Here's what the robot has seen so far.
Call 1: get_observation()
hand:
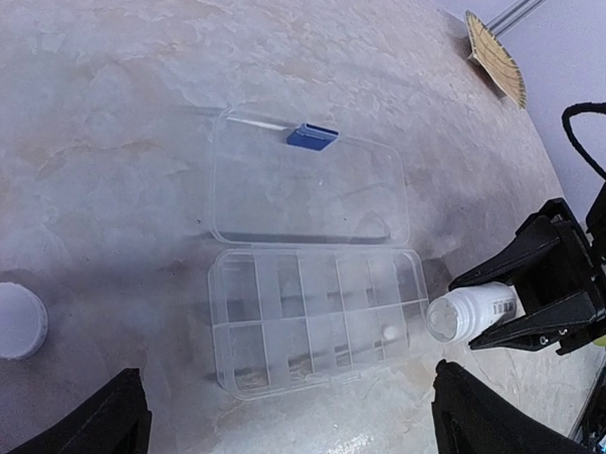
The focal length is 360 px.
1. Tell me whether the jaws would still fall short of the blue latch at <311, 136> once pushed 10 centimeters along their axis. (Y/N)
Y
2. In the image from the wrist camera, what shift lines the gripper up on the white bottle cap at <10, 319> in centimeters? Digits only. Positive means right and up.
-10.3, 0.8
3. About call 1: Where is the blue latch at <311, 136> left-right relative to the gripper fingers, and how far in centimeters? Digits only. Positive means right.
1.5
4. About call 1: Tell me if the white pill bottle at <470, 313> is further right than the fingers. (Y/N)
Y
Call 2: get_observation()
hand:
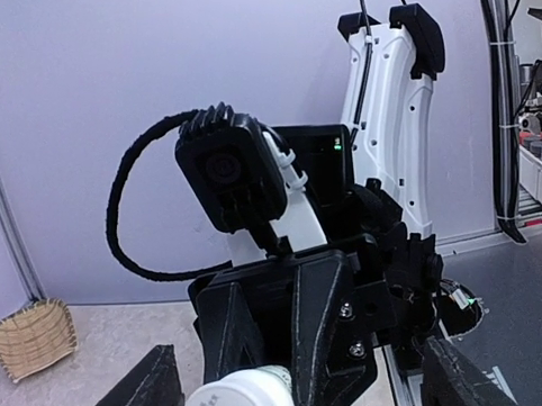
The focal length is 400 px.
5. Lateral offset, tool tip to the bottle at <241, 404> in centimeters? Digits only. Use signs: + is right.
-1.5
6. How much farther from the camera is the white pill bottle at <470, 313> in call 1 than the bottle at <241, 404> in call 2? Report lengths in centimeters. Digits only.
8.0
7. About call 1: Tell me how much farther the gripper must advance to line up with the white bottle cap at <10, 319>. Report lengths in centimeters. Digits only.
1.1
